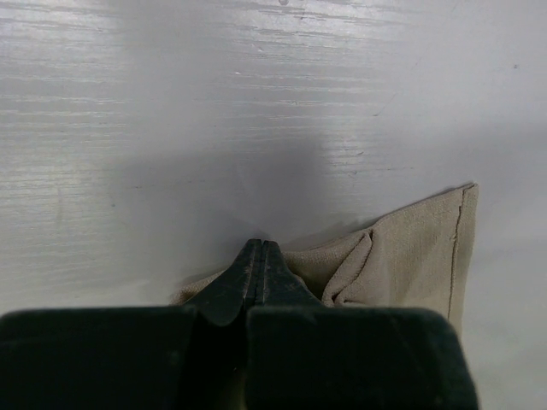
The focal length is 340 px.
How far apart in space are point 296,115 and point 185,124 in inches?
1.61

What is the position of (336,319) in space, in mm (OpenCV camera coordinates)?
(6, 11, 33)

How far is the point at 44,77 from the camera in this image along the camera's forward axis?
3.88 inches

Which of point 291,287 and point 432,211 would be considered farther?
point 432,211

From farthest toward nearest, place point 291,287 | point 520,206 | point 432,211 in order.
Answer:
point 520,206
point 432,211
point 291,287

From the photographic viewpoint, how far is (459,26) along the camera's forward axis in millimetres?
127

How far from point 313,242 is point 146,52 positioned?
0.103m

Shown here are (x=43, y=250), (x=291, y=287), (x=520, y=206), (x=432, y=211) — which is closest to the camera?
(x=291, y=287)

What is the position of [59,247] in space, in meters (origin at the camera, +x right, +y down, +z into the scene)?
(-0.082, 0.014, 0.125)

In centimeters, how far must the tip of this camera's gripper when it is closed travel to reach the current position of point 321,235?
2.9

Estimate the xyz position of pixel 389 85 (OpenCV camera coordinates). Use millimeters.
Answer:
(45, -49, 131)

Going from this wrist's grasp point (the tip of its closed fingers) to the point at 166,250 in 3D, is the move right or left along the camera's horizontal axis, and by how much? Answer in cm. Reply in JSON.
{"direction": "left", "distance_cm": 4.0}

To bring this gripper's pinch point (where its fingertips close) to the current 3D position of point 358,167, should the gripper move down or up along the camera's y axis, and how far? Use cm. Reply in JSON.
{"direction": "up", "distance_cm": 3.4}

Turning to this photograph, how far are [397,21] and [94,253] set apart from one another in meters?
0.144

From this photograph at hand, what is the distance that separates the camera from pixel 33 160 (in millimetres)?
108

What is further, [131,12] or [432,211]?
[432,211]

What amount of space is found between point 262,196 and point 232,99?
1.62 inches

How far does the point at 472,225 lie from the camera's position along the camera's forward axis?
18.3 cm

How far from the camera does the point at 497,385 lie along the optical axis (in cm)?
30.2

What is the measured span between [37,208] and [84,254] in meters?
0.024

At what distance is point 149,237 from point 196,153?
0.040 metres

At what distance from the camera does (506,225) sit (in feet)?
0.636

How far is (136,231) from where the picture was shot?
13.1cm

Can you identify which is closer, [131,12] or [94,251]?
[131,12]

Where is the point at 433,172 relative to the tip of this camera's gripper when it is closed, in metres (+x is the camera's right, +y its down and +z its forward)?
(0.081, -0.034, 0.009)

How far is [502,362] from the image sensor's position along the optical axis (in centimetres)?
28.3

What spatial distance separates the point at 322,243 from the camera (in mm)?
160
